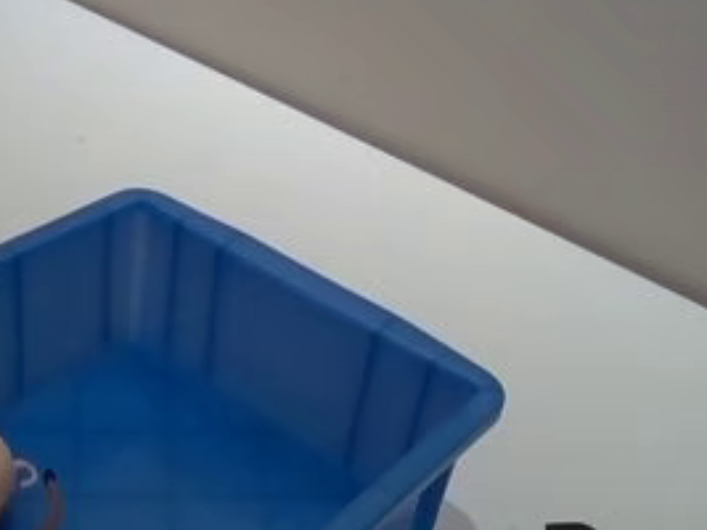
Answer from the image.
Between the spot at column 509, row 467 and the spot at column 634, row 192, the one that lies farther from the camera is the spot at column 634, row 192.
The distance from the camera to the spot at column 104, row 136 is 24.2 in.
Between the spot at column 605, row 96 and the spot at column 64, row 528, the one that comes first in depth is the spot at column 64, row 528.
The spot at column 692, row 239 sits 22.4 in from the camera.
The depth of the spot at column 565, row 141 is 23.3 in.
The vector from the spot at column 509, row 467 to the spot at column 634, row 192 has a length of 8.3 in.
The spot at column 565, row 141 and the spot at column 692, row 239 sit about 3.4 in from each other.
